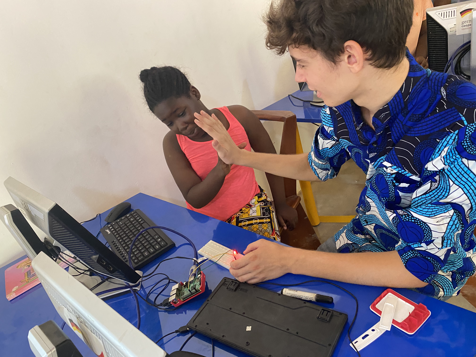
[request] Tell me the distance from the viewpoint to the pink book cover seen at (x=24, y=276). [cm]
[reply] Its depth is about 121.1 cm.
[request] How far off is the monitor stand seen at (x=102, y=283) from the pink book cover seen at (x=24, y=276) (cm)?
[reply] I get 29.3 cm.
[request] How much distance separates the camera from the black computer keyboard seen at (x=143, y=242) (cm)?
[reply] Approximately 119.4 cm.
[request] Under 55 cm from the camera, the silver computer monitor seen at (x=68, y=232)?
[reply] no
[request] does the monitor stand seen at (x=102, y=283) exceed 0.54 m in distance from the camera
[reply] yes
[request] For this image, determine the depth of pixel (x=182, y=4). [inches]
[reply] That's 62.4 in.
